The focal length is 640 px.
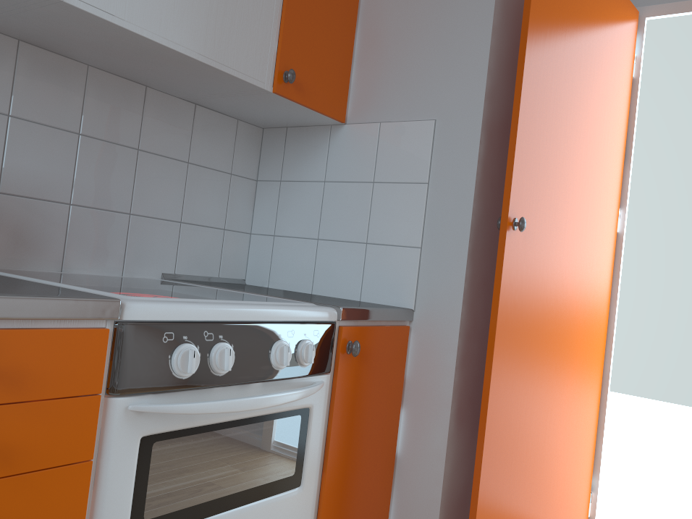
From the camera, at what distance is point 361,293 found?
1942 mm

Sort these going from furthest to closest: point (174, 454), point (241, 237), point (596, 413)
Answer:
point (596, 413)
point (241, 237)
point (174, 454)

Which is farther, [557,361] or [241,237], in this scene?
[241,237]

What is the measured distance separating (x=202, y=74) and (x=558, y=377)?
4.58 ft

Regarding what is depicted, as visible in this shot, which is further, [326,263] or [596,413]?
[596,413]

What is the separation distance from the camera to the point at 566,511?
2.17 m

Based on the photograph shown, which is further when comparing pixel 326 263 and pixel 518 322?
pixel 326 263

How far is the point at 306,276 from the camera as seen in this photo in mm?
2067

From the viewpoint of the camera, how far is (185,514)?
1194 mm

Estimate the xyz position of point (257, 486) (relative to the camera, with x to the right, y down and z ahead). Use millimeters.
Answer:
(-186, 477, 1352)

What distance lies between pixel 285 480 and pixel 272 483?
5cm

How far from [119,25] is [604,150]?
1611 millimetres

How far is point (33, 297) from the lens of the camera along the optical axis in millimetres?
915

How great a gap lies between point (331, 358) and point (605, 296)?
1.25 metres

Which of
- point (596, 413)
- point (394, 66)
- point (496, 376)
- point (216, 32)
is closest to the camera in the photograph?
point (216, 32)

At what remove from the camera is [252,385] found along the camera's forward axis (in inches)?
51.5

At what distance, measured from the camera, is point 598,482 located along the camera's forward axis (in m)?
2.36

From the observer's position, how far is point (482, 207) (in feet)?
5.96

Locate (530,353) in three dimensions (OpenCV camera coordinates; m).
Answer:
(0.53, 0.27, 1.86)

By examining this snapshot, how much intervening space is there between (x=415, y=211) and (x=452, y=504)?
0.83m

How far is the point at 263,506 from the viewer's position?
1371 mm

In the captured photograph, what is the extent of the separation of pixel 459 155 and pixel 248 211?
30.8 inches

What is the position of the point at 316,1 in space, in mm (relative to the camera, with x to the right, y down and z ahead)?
(-86, -753, 1853)
